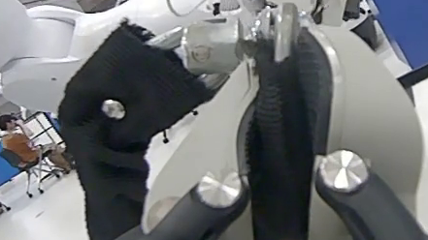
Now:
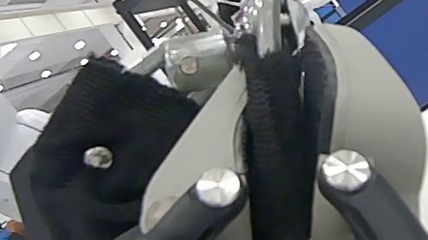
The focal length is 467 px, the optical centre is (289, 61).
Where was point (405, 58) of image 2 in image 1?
[407, 16]
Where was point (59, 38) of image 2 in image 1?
out of view
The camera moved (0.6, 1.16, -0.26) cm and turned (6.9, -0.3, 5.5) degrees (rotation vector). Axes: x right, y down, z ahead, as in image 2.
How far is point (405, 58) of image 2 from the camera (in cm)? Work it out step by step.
Match in image 1: (407, 16)
Lens distortion: small
Without the rotation = (407, 16) rotated by (-6.9, 0.3, -5.5) degrees = (407, 61)
Shift in y = 61 - 58 = 3 px, too small to triangulate
Depth ≈ 193.4 cm
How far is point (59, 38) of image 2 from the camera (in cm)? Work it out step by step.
Match in image 1: out of view, so can't triangulate
Depth ≈ 622.3 cm
